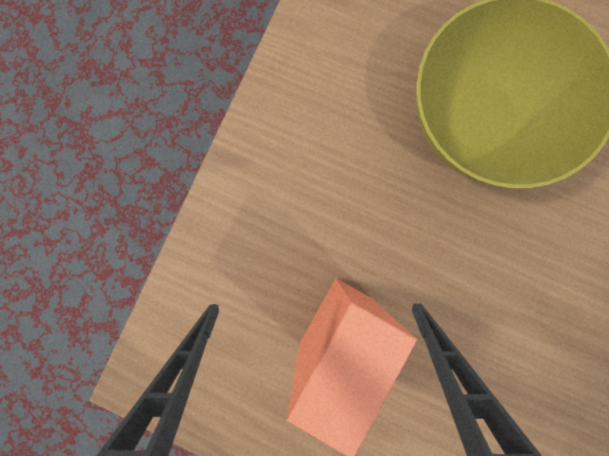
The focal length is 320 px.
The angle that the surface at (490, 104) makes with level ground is 0 degrees.
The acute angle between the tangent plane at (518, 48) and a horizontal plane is 50 degrees.
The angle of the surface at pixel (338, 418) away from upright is 90 degrees.
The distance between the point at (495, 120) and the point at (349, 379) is 28.8 cm.
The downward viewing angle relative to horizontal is 86 degrees.
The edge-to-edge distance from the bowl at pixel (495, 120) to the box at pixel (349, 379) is 12.9 cm.
